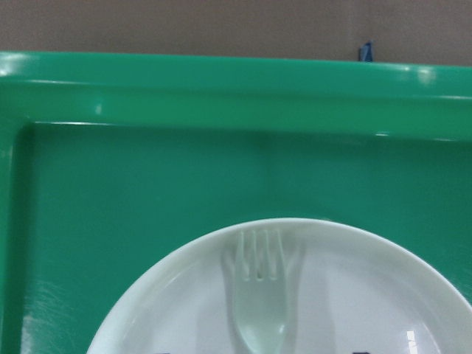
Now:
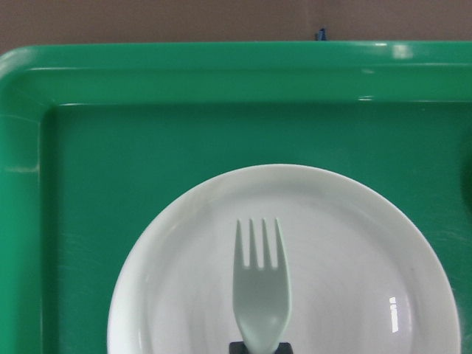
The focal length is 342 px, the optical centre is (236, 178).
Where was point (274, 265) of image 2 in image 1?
moved
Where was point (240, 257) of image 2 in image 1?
moved
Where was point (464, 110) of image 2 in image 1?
out of view
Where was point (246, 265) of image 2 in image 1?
moved
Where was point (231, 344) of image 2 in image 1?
out of view
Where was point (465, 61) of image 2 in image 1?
out of view
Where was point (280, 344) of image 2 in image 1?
out of view
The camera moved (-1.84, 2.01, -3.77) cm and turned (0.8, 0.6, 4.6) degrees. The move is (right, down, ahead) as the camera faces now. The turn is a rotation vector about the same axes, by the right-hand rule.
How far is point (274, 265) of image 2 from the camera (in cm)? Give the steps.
In image 1: it moved, so can't triangulate
Depth by eye ≈ 16.3 cm
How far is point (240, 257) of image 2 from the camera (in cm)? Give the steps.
In image 1: it moved, so can't triangulate
Depth by eye ≈ 16.8 cm
